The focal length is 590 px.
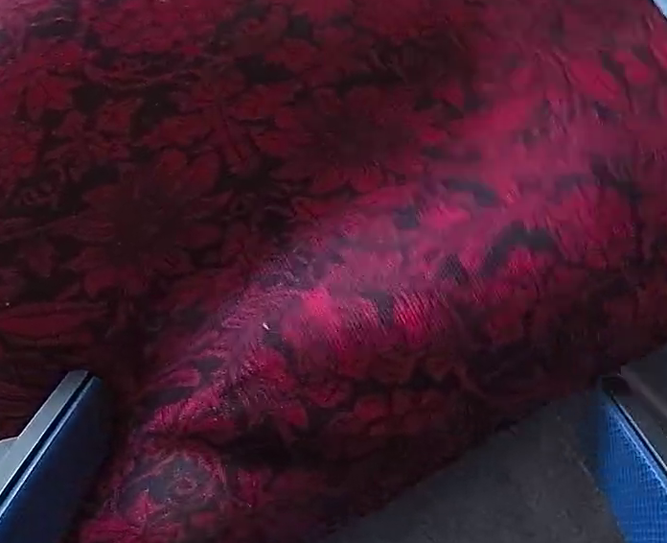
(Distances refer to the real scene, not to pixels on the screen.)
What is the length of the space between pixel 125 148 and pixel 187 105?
15 millimetres

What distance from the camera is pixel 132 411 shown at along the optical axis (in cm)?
10.5

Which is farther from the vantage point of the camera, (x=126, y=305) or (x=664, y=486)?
(x=126, y=305)

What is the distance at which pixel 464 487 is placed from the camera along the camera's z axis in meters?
0.135

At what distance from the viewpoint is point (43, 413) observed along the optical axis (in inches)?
3.62

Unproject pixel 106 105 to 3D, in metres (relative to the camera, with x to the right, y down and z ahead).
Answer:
(-0.043, -0.030, 0.101)

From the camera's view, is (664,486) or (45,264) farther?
(45,264)

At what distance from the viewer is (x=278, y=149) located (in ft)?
0.380

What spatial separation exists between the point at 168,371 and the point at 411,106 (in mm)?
75

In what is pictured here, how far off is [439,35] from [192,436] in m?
0.101

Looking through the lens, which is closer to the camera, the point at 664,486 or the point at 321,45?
the point at 664,486

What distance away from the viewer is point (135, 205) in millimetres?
105

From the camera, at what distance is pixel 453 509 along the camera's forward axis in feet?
0.432

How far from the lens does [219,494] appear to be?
9.9 cm

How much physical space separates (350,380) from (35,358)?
0.192 ft

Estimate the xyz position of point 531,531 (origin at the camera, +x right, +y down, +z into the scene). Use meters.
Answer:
(0.047, 0.064, 0.127)

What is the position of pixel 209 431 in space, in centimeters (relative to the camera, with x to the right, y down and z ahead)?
(-2.2, 2.9, 10.2)

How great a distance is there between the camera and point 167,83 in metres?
0.105

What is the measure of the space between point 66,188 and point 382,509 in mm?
99

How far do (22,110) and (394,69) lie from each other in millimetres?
78

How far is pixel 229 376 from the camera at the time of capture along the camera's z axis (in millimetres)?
100
